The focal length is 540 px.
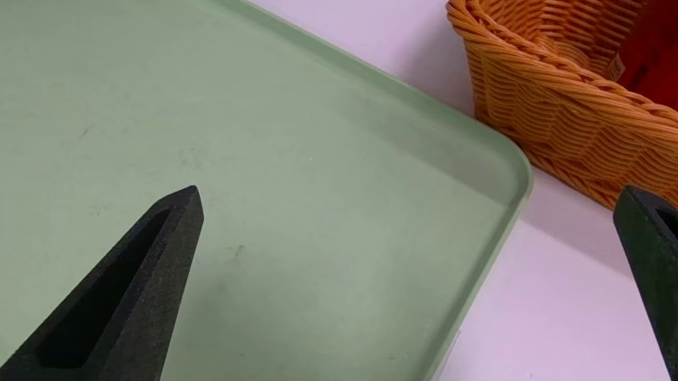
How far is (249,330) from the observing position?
239 mm

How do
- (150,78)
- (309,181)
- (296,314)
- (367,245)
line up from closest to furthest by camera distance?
(296,314) < (367,245) < (309,181) < (150,78)

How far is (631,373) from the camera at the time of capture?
25.0cm

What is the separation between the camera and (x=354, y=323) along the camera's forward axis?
24.7cm

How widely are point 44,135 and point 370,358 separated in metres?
0.21

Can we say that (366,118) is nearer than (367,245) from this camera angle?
No

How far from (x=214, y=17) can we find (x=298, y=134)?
11.9 cm

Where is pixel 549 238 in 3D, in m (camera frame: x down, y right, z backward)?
(0.027, 0.118, -0.297)

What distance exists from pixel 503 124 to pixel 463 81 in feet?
0.22

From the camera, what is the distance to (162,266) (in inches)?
3.80

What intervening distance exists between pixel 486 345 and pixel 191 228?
0.18m

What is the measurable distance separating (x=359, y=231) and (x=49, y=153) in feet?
0.54

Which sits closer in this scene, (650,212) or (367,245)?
(650,212)

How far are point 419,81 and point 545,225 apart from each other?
13.0 cm

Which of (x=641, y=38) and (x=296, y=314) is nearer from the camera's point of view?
(x=296, y=314)

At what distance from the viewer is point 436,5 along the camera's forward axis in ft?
1.42

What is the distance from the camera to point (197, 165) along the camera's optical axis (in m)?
0.29

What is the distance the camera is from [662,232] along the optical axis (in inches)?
3.86

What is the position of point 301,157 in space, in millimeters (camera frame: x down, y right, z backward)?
(-18, -21, -308)

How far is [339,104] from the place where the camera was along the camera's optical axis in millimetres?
340

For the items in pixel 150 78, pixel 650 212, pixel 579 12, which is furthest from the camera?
pixel 579 12

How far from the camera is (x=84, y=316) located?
83 mm

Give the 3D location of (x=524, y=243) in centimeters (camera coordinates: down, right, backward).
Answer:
(2.9, 10.2, -29.2)
